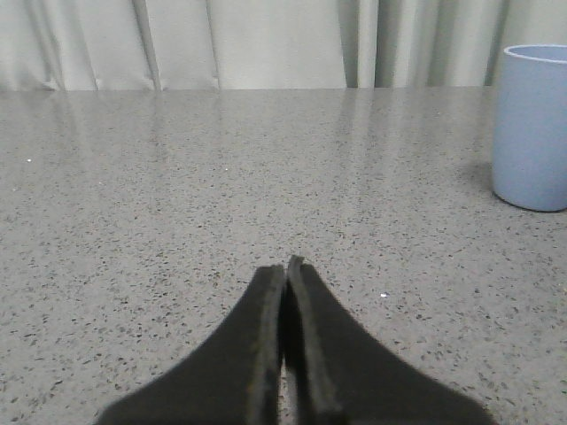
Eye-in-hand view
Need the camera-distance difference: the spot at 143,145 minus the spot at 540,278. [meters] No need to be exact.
~0.20 m

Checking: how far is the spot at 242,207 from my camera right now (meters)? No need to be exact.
~0.32 m

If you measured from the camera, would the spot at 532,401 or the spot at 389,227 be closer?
The spot at 532,401

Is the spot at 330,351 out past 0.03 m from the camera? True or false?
True

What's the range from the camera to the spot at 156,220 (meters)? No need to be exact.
~0.30 m

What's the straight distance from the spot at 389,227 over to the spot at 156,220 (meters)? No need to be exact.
~0.16 m

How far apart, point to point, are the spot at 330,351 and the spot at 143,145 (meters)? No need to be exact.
~0.40 m

